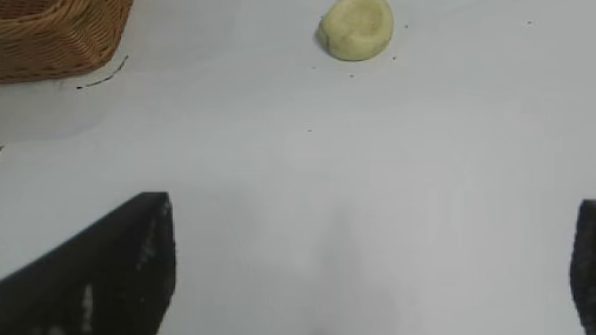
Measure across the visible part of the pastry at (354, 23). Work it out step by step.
True size: about 5.4 cm
Endpoints: (334, 3), (382, 51)
Apparent size = sqrt((382 - 334)^2 + (51 - 3)^2) = 68 px
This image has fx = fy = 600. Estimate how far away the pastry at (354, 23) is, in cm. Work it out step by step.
Depth = focal length * true size / apparent size = 600 * 5.4 / 68 = 47.6 cm
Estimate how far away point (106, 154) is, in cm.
44.3
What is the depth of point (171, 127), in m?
0.46
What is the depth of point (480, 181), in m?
0.40
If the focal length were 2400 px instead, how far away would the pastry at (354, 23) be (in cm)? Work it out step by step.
Depth = focal length * true size / apparent size = 2400 * 5.4 / 68 = 190.6 cm
